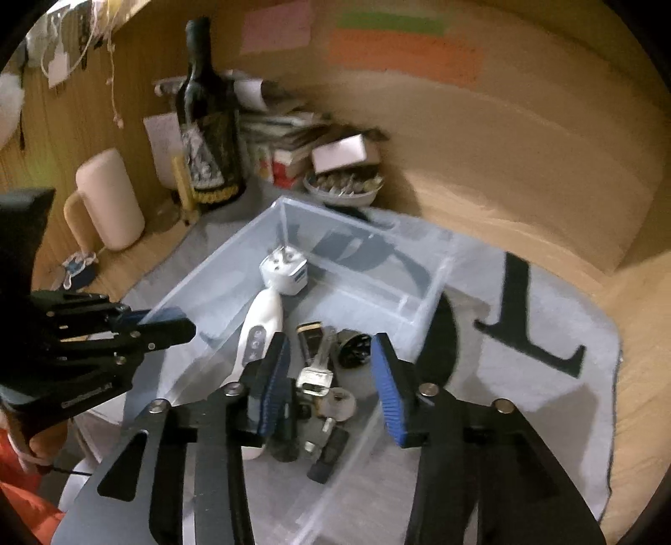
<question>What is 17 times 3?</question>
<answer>51</answer>
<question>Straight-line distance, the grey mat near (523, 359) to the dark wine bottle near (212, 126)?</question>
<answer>It's about 16.2 inches.</answer>
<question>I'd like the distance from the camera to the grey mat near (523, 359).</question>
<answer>Looks like 7.8 inches.</answer>
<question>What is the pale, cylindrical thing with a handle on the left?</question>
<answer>It is a mug.</answer>
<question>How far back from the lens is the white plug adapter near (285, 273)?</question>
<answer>9.1 inches or so.</answer>
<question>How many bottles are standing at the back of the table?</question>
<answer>One</answer>
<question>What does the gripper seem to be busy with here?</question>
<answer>Sorting small items in a container</answer>
